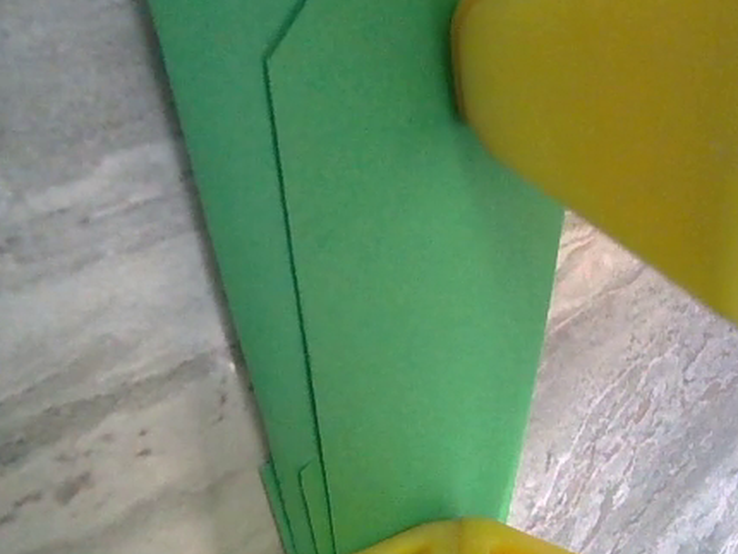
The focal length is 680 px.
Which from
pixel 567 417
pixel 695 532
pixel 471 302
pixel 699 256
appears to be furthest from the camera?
pixel 695 532

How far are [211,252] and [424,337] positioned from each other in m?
0.03

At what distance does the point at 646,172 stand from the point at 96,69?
0.05 m

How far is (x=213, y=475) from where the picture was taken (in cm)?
6.9

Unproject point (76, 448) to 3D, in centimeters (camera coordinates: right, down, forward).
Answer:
(-2.5, 1.5, 6.0)

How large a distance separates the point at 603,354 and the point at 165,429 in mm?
72

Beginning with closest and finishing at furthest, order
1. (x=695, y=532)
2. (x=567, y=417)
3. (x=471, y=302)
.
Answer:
1. (x=471, y=302)
2. (x=567, y=417)
3. (x=695, y=532)

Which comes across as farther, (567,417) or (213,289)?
(567,417)

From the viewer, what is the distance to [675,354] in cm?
12.2

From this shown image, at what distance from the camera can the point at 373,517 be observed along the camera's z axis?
8.1cm

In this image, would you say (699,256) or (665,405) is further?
(665,405)

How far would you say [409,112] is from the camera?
72 millimetres

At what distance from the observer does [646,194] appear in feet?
0.19

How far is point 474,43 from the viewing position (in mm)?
69

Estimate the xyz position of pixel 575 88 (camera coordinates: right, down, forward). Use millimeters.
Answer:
(19, -17, 60)

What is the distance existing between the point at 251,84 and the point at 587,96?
3.0cm

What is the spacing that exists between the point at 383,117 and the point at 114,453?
0.136ft

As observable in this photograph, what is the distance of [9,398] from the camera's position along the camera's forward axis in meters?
0.06

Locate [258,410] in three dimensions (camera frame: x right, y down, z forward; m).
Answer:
(-0.011, 0.014, 0.070)

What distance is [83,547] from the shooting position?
62mm

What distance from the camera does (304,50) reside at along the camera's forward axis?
2.53 inches
